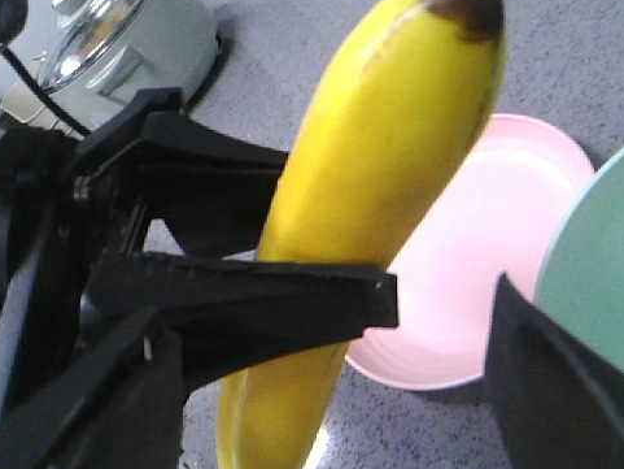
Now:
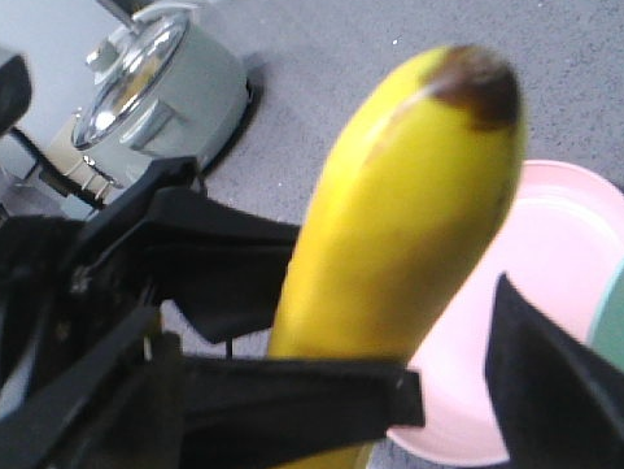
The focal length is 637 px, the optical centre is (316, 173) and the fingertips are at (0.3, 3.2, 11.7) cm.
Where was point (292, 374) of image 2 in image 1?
[282, 275]
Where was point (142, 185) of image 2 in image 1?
[130, 111]
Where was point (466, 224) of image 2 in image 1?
[451, 129]
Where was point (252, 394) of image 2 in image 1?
[249, 290]
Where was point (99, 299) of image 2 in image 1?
[98, 208]
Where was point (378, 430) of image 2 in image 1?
[356, 330]
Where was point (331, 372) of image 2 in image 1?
[318, 274]
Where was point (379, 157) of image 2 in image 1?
[377, 66]
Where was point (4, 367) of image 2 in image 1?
[11, 263]
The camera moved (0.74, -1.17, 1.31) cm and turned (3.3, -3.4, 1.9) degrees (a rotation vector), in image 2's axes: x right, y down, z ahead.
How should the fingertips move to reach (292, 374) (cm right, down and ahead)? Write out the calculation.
Same point in image 1: (282, 275)
Lens distortion: small
Without the rotation = (282, 275) rotated by (-3.3, 3.4, -1.9) degrees = (324, 313)
Parallax in y = 313 - 374 = -61 px
Pixels from centre = 313 - 173 = 140 px
Depth = (focal length × move down - pixels from centre × move ahead) / parallax = (637 × (-1.17) - 140 × 1.31) / (-61) = (-745.29 - 183.4) / (-61) = -928.69 / (-61) = 15.2 cm
Right of the camera = (x - centre x) × depth / focal length = (292 - 316) × 15.2 / 637 = -0.6 cm
Down from the camera = (y - centre y) × depth / focal length = (374 - 173) × 15.2 / 637 = 4.8 cm
Offset = (right, down, depth) - fingertips = (-0.6, 4.8, 15.2) - (0.3, 3.2, 11.7) = (-0.9, 1.6, 3.5) cm
Between the fingers? no
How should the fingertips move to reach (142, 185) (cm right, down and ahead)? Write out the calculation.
Same point in image 1: (130, 111)
Lens distortion: small
Without the rotation = (130, 111) rotated by (-3.3, 3.4, -1.9) degrees = (170, 154)
Parallax in y = 154 - 185 = -31 px
Pixels from centre = 154 - 173 = -19 px
Depth = (focal length × move down - pixels from centre × move ahead) / parallax = (637 × (-1.17) - (-19) × 1.31) / (-31) = (-745.29 - (-24.89)) / (-31) = -720.4 / (-31) = 23.2 cm
Right of the camera = (x - centre x) × depth / focal length = (142 - 316) × 23.2 / 637 = -6.3 cm
Down from the camera = (y - centre y) × depth / focal length = (185 - 173) × 23.2 / 637 = 0.4 cm
Offset = (right, down, depth) - fingertips = (-6.3, 0.4, 23.2) - (0.3, 3.2, 11.7) = (-6.6, -2.8, 11.5) cm
Between the fingers? no
